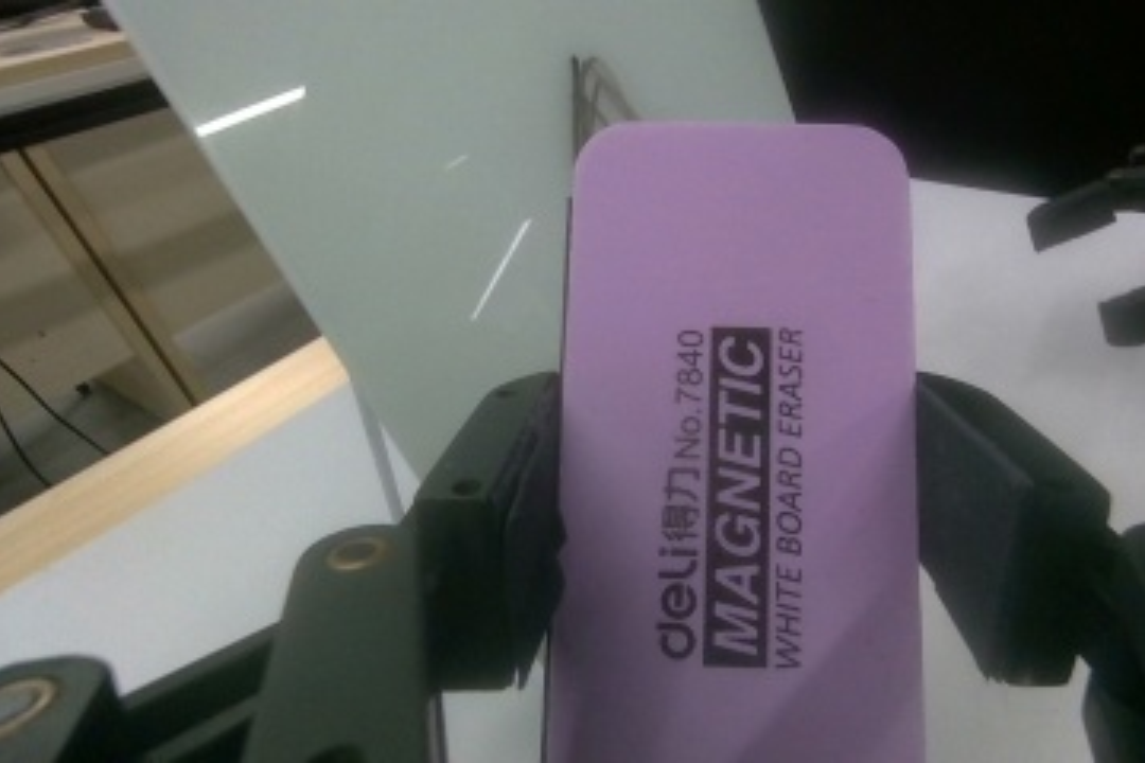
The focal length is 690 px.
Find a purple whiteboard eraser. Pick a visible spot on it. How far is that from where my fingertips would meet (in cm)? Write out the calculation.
Where the fingertips would meet: pixel (723, 427), depth ~ 11.4 cm
Purple whiteboard eraser: pixel (736, 627), depth ~ 7.9 cm
Ahead = object depth - fingertip depth = 7.9 - 11.4 = -3.5 cm
Right of the fingertips ~ -0.1 cm
Down from the fingertips ~ 2.1 cm
Distance = sqrt(ahead**2 + right**2 + down**2) = sqrt((-3.5)**2 + (-0.1)**2 + 2.1**2) = 4.1 cm
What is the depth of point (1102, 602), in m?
0.064
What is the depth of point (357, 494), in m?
0.349
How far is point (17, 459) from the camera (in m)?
1.189
